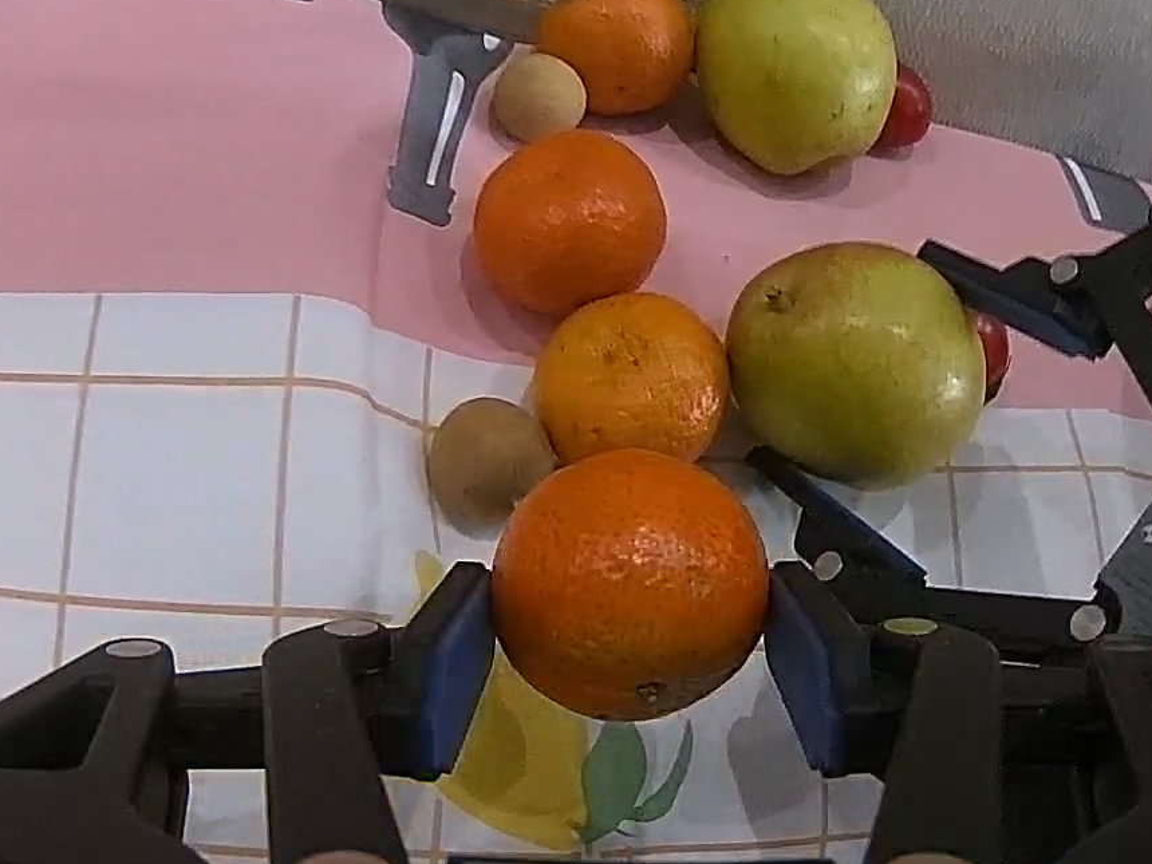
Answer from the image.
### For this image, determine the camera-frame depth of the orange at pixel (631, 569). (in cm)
It's roughly 12.6 centimeters from the lens.

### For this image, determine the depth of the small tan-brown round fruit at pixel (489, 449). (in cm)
It's roughly 21.4 centimeters from the lens.

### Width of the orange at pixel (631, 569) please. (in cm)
Something like 3.7 centimeters.

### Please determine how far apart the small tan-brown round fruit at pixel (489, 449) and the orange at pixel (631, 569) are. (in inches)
That's roughly 3.7 inches.

